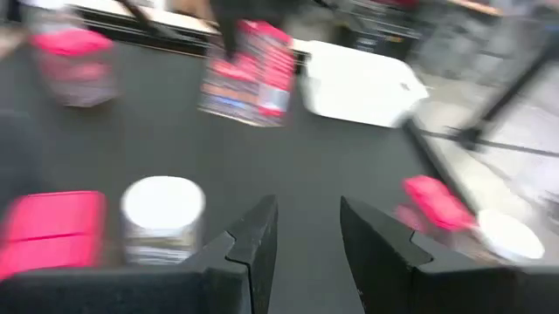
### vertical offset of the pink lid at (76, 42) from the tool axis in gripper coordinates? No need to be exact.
7 cm up

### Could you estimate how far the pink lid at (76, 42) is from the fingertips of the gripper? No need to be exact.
39 cm

